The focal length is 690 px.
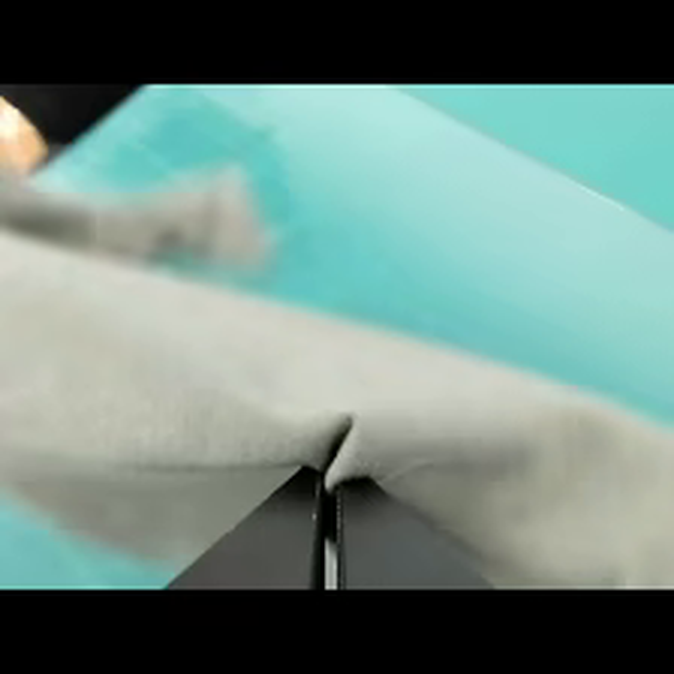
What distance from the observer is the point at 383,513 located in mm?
131

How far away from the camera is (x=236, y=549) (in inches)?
4.60

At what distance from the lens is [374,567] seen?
111mm

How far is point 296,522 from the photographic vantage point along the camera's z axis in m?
0.128

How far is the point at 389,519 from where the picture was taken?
0.128 meters

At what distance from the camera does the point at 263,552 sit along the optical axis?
0.115 m

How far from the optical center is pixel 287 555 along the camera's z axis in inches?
4.51
